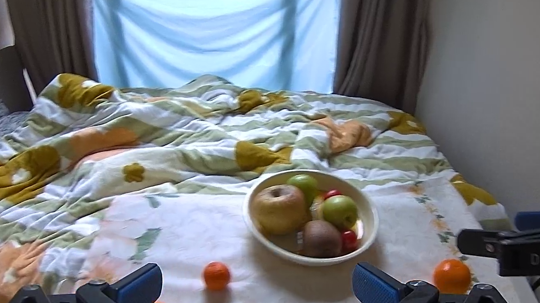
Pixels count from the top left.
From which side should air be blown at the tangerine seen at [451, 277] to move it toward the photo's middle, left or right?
right
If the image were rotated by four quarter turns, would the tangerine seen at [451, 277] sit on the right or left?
right
